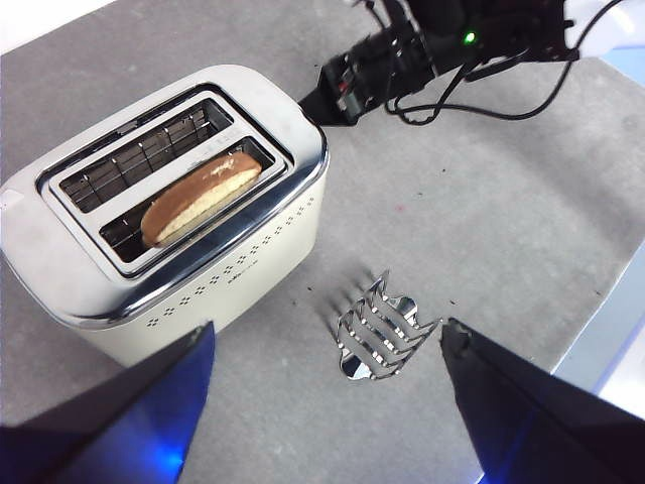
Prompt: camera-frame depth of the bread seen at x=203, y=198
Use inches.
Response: About 13.1 inches.

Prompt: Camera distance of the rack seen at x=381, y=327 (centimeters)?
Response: About 50.9 centimeters.

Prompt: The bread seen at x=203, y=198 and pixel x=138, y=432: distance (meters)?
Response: About 0.262 meters.

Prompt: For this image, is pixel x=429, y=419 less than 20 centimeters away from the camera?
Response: No.

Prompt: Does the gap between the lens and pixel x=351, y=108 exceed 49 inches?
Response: No.

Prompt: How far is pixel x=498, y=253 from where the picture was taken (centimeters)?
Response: About 56.5 centimeters.

